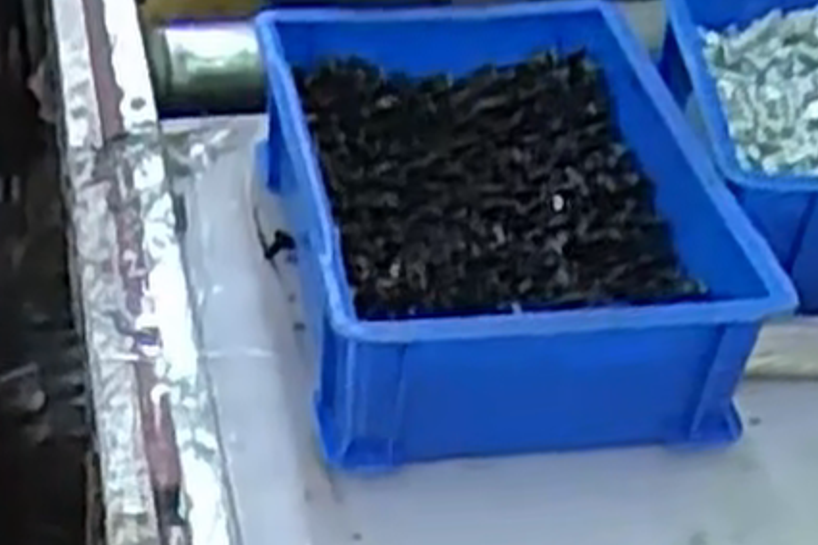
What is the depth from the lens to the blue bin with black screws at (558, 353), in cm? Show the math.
Opposite edges: (297, 292), (795, 295)
True size across the line of sight ≈ 18.1 cm
Size in the image = √((795 − 297)² + (295 − 292)²) = 498 px
Focal length ≈ 1530 px
Depth = focal length × true size / size in the image = 1530 × 18.1 / 498 = 55.6 cm
